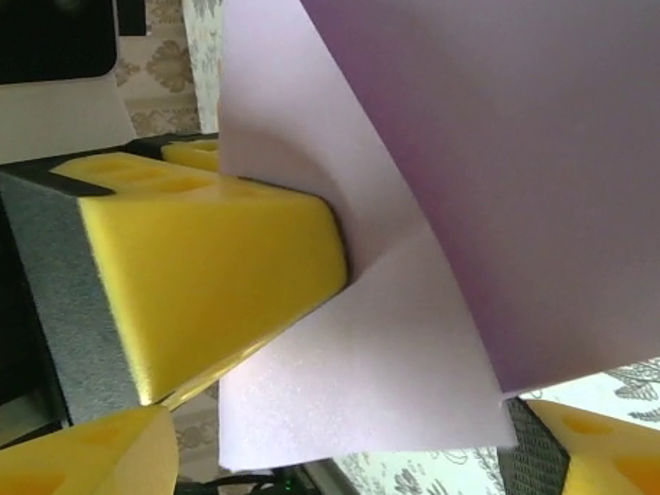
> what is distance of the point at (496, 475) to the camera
It's roughly 20.6 centimeters from the lens.
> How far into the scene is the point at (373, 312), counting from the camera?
It's 8.8 centimeters away.
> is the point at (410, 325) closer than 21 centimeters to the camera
Yep
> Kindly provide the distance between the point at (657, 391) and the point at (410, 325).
About 8.3 centimeters.
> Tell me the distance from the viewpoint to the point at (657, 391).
I'd estimate 13.1 centimeters.
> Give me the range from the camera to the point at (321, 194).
I'd estimate 9.2 centimeters.
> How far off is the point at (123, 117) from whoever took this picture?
It's roughly 15.7 centimeters from the lens.
